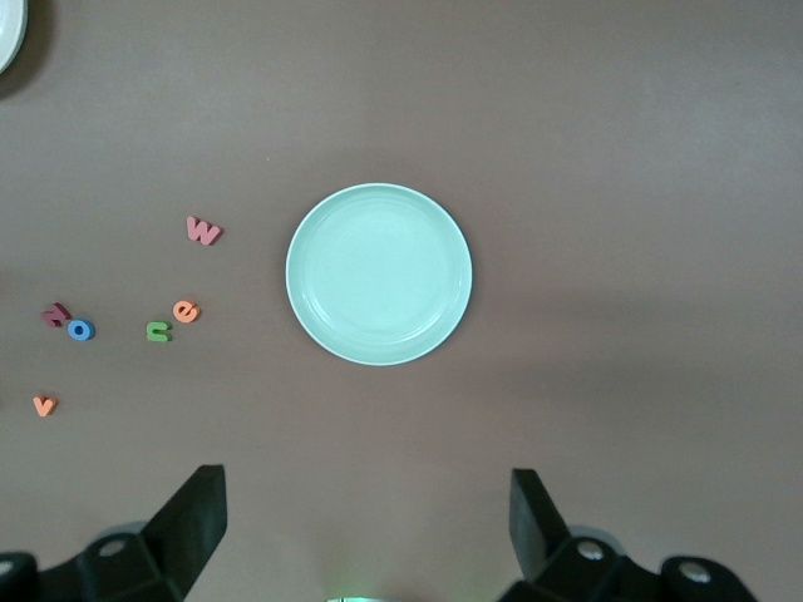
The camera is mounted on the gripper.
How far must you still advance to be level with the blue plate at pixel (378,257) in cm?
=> 37.9
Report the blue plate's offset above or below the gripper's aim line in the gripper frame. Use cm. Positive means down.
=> -6.6
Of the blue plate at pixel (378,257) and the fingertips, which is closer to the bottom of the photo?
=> the fingertips
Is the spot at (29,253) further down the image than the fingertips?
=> no
